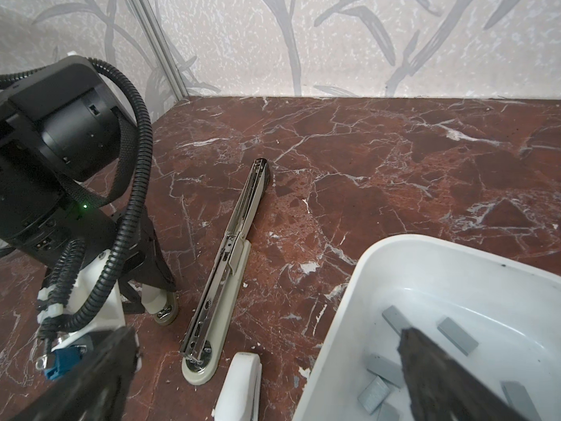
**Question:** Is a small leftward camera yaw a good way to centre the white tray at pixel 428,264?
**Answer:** No

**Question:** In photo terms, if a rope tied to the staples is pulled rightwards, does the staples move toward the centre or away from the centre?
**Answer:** Away from the centre

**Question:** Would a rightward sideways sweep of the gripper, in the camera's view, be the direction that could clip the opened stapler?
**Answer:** No

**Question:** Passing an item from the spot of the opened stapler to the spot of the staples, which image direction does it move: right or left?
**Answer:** Right

